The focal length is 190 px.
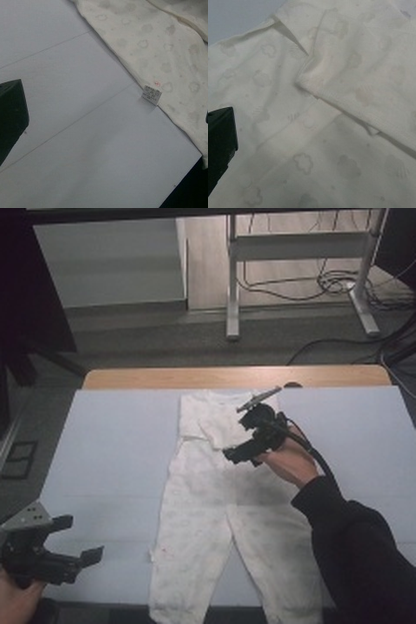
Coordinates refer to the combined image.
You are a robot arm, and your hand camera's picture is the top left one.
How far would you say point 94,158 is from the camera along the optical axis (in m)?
0.17

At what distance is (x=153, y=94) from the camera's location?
0.20 meters

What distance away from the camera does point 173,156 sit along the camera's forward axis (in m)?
0.19

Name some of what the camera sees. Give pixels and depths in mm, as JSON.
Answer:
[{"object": "small white care label", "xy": [152, 94], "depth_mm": 202}]

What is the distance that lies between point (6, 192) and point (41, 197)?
27mm

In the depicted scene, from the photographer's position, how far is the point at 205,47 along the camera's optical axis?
0.27m

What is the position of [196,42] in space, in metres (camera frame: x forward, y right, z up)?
(0.265, 0.131, 0.088)

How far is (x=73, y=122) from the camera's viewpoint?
0.600ft

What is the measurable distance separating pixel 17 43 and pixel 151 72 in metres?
0.16

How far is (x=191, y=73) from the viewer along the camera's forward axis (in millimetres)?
243

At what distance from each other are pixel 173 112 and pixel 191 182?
7.4cm

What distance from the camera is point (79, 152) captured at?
0.17 metres

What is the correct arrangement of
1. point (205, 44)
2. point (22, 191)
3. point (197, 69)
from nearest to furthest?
point (22, 191)
point (197, 69)
point (205, 44)

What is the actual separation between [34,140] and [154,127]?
4.75 inches

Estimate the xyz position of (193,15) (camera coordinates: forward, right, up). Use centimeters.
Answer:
(30.3, 14.5, 14.4)

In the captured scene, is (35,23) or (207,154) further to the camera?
(35,23)

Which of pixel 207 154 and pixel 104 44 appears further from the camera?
pixel 104 44

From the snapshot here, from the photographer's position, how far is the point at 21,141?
0.16 m
